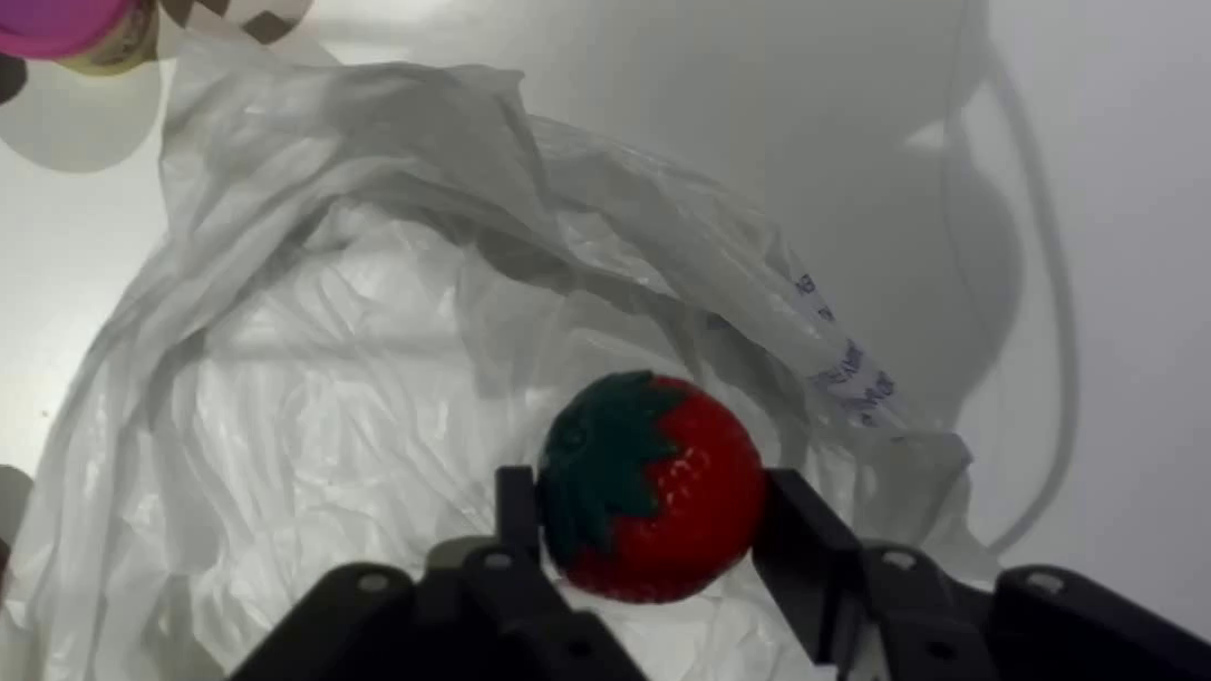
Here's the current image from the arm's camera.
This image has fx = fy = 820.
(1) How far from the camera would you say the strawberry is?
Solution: Around 14.9 centimetres
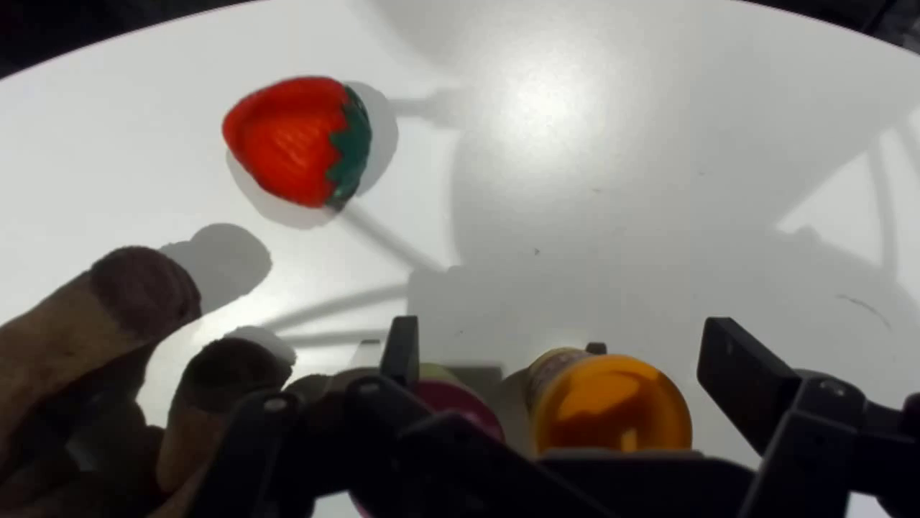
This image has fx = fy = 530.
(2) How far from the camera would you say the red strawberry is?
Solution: Around 17.4 centimetres
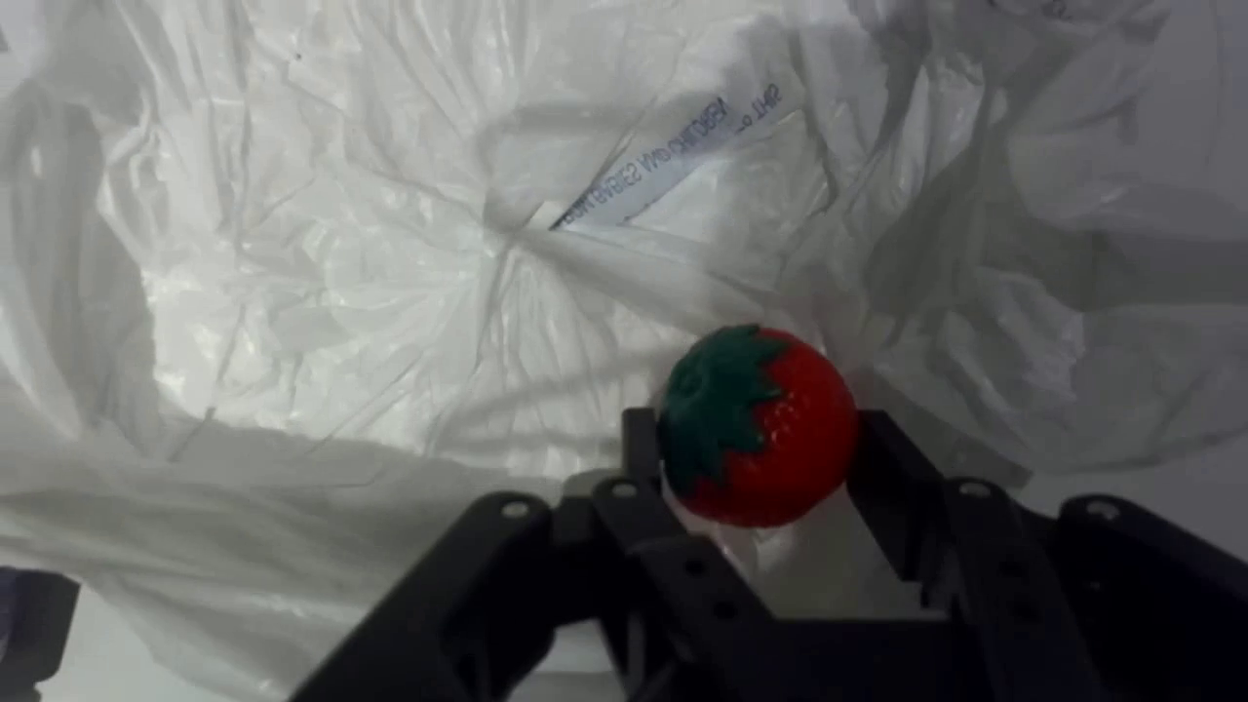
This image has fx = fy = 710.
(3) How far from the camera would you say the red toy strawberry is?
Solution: Around 14.7 centimetres
